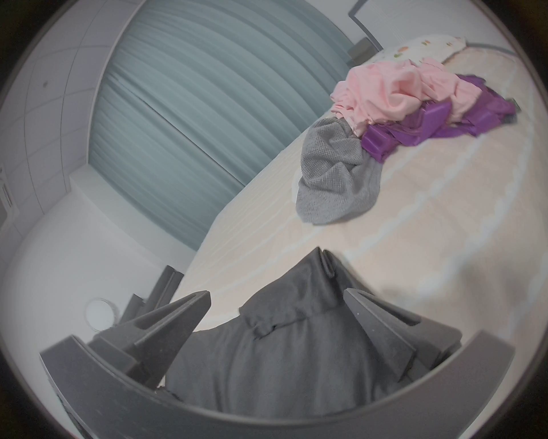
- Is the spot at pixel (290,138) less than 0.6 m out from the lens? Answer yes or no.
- no
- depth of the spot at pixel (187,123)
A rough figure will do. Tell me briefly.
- Looks like 1.19 m.
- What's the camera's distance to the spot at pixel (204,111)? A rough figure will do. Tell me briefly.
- Maybe 1.13 m.
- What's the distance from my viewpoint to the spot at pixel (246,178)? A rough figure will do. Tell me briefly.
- 1.52 m.
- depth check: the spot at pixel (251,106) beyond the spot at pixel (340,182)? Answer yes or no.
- yes
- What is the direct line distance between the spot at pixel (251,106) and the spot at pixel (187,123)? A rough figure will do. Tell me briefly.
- The distance is about 0.68 m.
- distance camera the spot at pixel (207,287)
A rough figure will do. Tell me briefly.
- The depth is 0.42 m.
